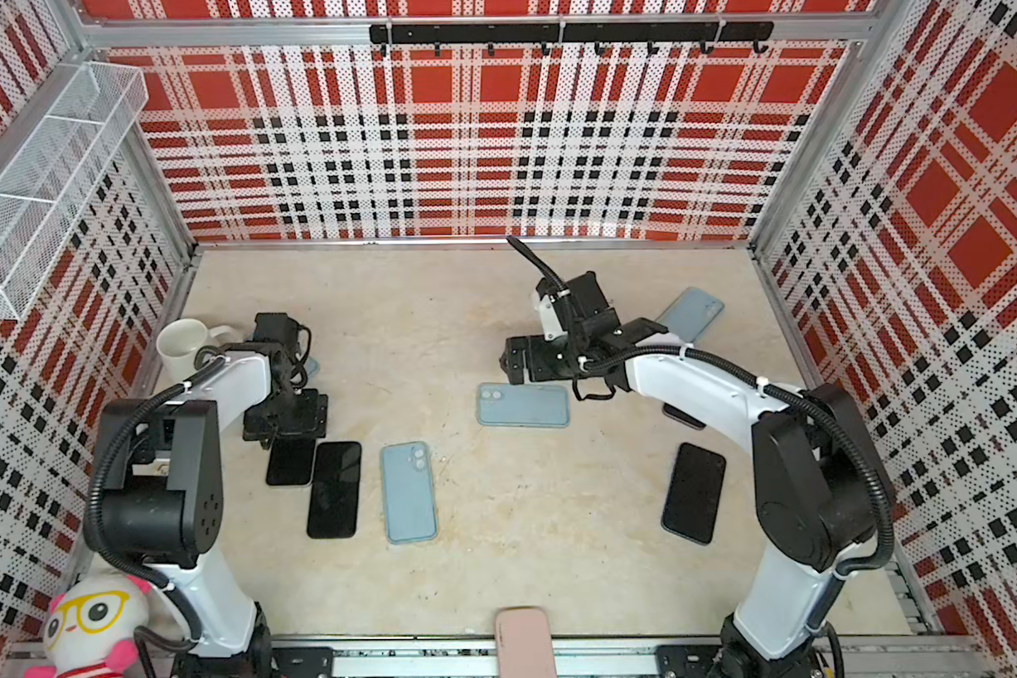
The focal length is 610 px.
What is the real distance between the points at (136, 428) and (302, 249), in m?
0.788
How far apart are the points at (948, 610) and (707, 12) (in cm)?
90.3
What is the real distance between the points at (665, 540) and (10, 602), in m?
0.875
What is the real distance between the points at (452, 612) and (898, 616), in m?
0.593
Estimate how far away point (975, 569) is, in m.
0.776
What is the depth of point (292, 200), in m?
1.206
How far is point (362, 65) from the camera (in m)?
0.978
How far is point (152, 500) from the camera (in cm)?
49.0
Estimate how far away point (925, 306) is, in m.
0.852
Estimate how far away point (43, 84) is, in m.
0.845
